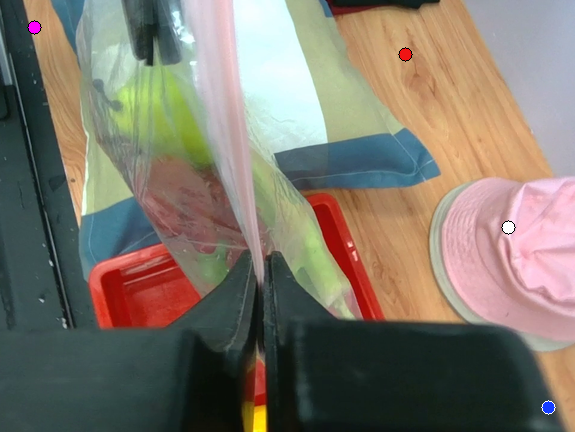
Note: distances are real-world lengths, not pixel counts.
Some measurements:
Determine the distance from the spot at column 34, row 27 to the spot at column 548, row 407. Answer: approximately 68.7 cm
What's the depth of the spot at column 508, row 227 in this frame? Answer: approximately 46.1 cm
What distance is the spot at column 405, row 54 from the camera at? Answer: approximately 64.7 cm
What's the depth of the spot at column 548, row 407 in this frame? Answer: approximately 3.2 cm
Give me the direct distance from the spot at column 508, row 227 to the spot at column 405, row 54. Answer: approximately 34.0 cm
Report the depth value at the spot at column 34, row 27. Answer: approximately 52.4 cm
